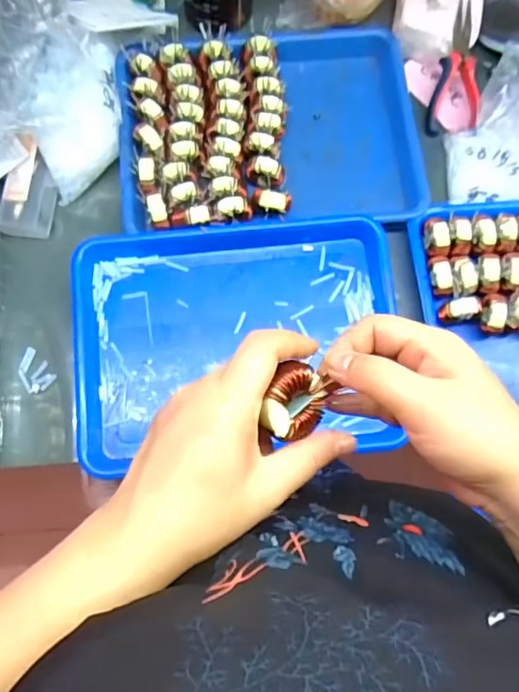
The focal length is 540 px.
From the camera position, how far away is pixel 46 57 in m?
0.579

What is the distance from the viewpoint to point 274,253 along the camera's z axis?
1.941 ft

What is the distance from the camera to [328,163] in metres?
0.628

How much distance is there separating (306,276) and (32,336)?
0.301 meters

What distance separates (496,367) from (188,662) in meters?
0.488

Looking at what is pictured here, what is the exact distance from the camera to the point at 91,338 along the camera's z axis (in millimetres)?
554

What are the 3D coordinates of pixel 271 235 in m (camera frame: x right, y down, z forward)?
(0.013, -0.120, 0.587)

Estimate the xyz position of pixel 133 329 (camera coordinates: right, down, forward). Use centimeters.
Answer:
(-13.3, -1.8, 57.0)

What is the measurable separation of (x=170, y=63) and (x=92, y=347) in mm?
329

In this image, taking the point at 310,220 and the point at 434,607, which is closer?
the point at 434,607

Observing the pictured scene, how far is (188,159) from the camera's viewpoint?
0.576 metres

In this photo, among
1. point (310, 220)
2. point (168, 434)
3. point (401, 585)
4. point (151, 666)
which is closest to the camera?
point (151, 666)

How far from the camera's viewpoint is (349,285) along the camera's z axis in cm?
58.3

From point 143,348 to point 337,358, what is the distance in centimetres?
32.4

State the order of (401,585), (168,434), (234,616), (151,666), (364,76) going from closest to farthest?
(151,666) < (234,616) < (401,585) < (168,434) < (364,76)

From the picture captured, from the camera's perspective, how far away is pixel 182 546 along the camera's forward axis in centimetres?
25.6

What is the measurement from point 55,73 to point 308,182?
0.987ft

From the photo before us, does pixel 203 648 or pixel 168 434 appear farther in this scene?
pixel 168 434

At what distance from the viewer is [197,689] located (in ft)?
0.562

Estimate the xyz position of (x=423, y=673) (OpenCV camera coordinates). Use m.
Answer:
(0.053, 0.107, 0.176)

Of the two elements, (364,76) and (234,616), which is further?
(364,76)

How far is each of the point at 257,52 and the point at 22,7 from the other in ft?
0.790

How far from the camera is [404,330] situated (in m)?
0.291
